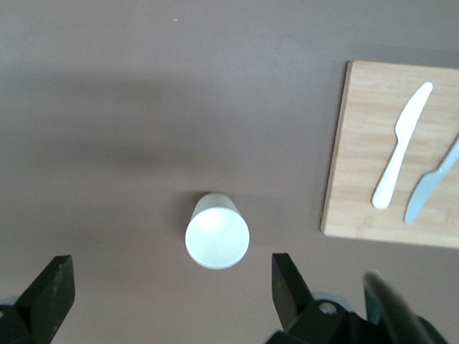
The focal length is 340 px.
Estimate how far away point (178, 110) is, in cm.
45.3
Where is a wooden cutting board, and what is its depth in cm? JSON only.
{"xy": [379, 89], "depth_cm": 42.9}
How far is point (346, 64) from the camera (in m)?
0.436
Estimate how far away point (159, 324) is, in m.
0.512
